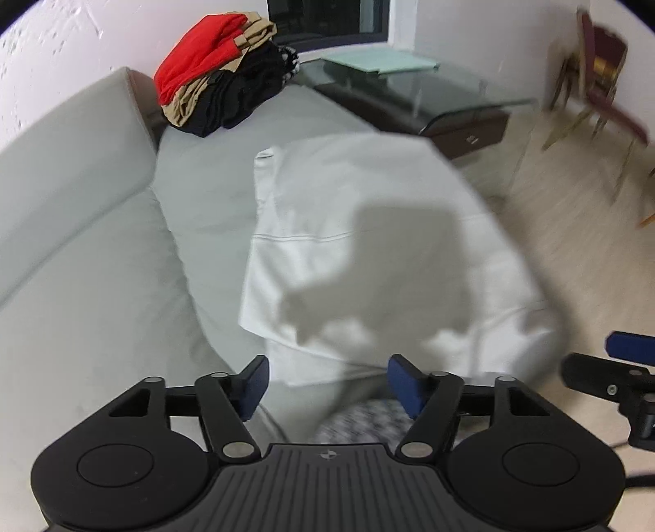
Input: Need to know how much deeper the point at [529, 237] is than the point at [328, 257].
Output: 556 mm.
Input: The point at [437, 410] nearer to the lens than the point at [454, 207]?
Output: Yes.
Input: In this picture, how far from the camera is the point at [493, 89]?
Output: 575 mm.
